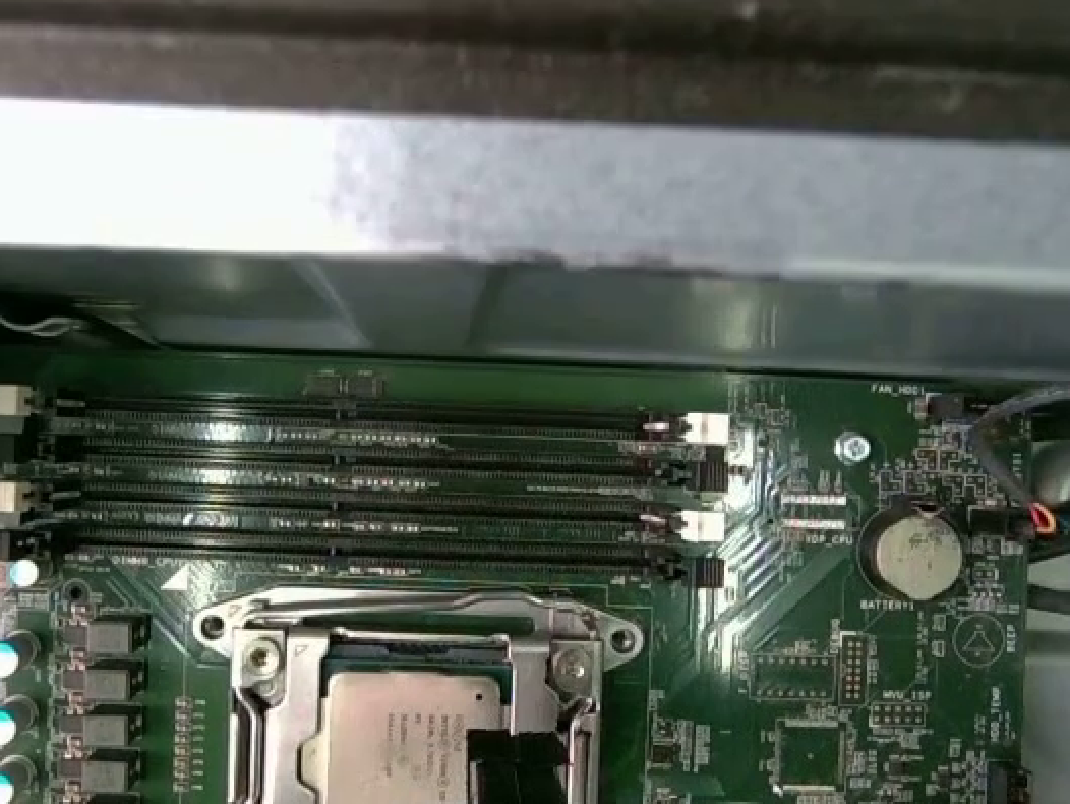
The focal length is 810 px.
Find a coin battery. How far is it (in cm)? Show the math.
Pixel: (912, 554)
Endpoints: (859, 553), (965, 553)
Span in the image = 965 − 859 = 106 px
Real span ≈ 2.3 cm
Depth = focal length × real span / span in the image = 810 × 2.3 / 106 = 17.6 cm
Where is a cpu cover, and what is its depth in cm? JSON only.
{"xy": [275, 741], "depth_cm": 17.8}
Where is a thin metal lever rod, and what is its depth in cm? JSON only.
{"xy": [420, 605], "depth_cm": 18.2}
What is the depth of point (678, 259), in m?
0.038
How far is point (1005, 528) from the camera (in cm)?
18.2
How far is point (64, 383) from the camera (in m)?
0.182
